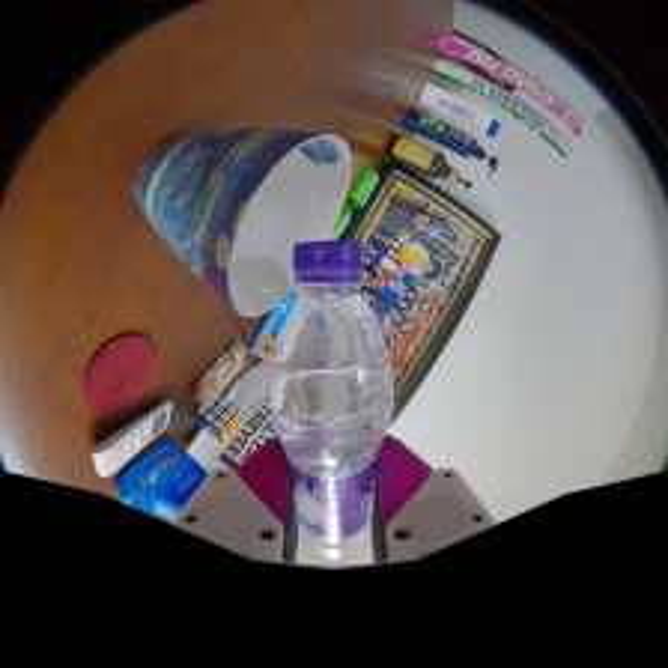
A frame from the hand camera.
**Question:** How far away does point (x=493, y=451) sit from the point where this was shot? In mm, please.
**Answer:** 655 mm

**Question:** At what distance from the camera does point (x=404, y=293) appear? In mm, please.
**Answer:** 591 mm

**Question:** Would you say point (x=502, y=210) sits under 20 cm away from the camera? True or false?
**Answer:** False

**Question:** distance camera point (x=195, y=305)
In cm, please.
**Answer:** 23.9 cm

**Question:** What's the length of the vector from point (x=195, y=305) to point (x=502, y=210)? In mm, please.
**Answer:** 759 mm

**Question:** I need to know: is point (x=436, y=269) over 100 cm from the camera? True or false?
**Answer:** False

